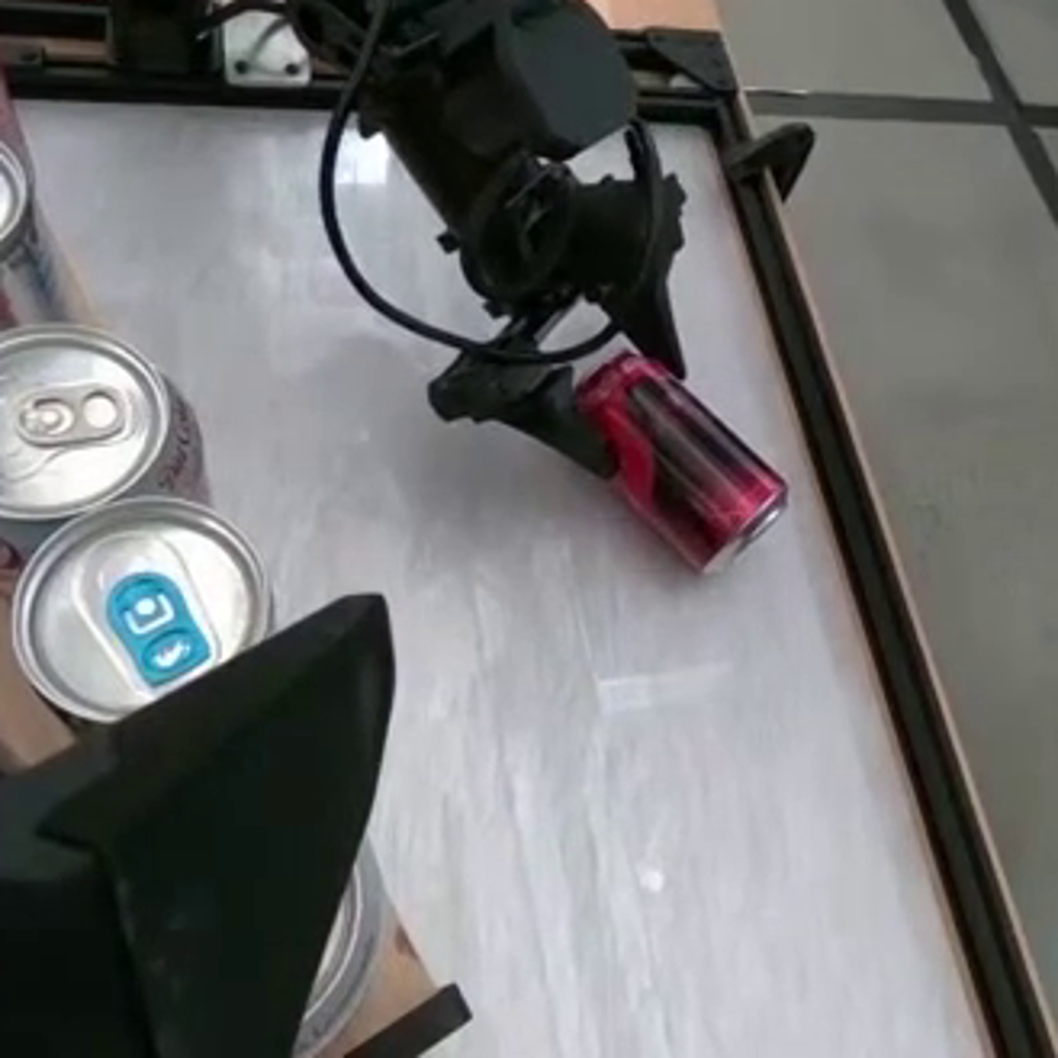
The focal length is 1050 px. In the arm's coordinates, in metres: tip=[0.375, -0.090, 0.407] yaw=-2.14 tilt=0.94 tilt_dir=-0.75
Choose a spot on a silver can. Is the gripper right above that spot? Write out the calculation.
Silver can: at (59, 426)
Spot straight below the gripper: (424, 1011)
Error right in the picture ~ -0.119 m
Error up in the picture ~ 0.100 m
Picture right, in the arm's axes = (cos(yaw), sin(yaw)) = (cos(-2.14), sin(-2.14)) = (-0.539, -0.842)
Picture up, in the arm's axes = (-sin(yaw), cos(yaw)) = (0.842, -0.539)
Move = error right * picture right + error up * picture up = -0.119 * (-0.539, -0.842) + 0.100 * (0.842, -0.539) = (0.148, 0.046) m
Goal = tip + move = (0.375, -0.090) + (0.148, 0.046) = (0.523, -0.044) m
Distance to move = sqrt(0.148**2 + 0.046**2) = 0.155 m
Lined up (within 0.02 m)? 0.155 >= 0.02, so no
